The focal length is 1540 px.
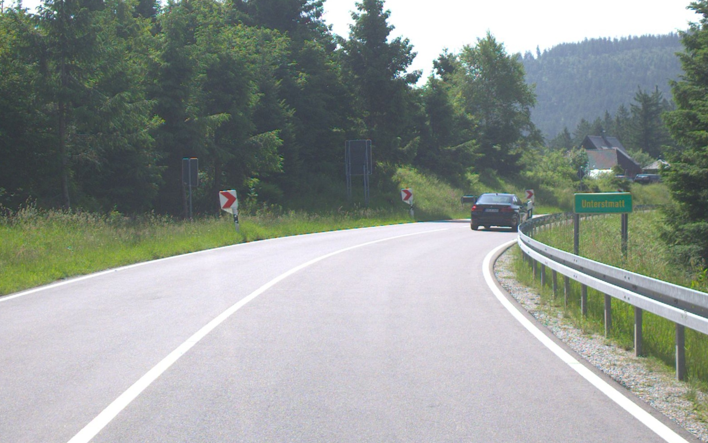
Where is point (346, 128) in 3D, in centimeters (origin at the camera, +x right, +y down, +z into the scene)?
(-38, -463, 7743)

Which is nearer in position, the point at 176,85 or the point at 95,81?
the point at 95,81

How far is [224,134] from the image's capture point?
203 feet

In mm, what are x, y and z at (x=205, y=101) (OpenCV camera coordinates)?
(-5752, -4630, 59694)

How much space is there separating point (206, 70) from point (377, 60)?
2203cm

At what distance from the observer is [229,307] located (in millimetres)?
19360

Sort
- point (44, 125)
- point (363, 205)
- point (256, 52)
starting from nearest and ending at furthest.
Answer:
point (44, 125)
point (256, 52)
point (363, 205)

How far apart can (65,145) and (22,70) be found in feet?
8.21

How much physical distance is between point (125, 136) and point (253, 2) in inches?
1281

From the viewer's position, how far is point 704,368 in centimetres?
1275

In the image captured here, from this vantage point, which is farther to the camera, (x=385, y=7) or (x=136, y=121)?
(x=385, y=7)

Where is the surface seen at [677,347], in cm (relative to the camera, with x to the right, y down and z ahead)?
(314, 121, 1499)

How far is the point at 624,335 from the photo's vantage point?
1635cm

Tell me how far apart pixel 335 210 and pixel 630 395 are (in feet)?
180

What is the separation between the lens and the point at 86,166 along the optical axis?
5015 centimetres

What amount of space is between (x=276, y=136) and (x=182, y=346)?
48.7m

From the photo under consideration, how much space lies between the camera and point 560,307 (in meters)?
20.6

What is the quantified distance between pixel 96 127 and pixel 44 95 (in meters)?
8.38

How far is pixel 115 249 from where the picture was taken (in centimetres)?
3271

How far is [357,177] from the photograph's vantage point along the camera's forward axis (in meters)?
76.4

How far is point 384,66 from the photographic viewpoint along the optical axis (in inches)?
3050

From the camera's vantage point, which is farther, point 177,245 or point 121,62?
point 121,62

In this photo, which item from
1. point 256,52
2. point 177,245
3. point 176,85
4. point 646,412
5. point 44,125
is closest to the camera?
point 646,412
